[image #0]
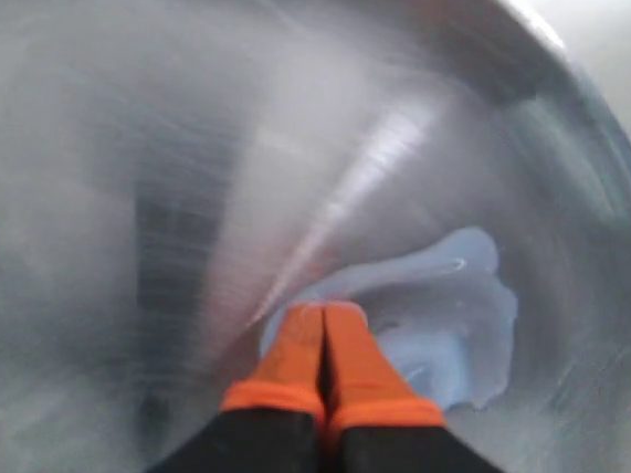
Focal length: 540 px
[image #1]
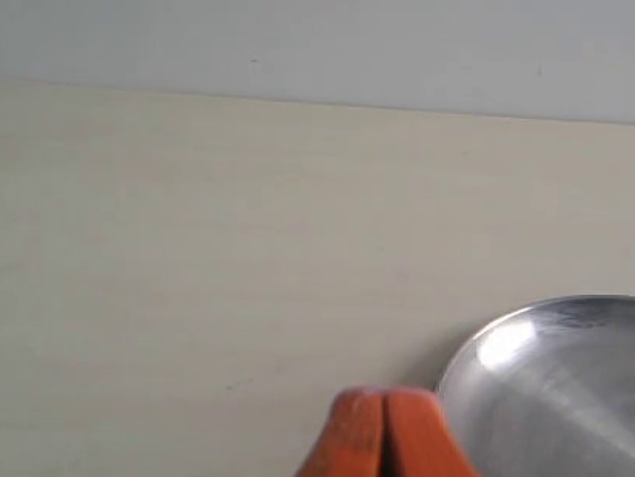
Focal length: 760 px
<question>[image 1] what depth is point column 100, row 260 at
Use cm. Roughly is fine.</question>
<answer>47 centimetres</answer>
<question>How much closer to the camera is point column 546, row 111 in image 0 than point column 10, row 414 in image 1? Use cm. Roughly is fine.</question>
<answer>24 centimetres</answer>
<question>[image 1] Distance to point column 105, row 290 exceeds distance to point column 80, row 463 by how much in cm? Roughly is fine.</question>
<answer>10 centimetres</answer>
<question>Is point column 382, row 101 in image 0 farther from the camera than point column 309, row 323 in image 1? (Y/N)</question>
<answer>N</answer>
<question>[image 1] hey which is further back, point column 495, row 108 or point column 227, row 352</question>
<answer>Point column 495, row 108</answer>
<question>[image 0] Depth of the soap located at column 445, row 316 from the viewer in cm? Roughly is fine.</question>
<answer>13 centimetres</answer>
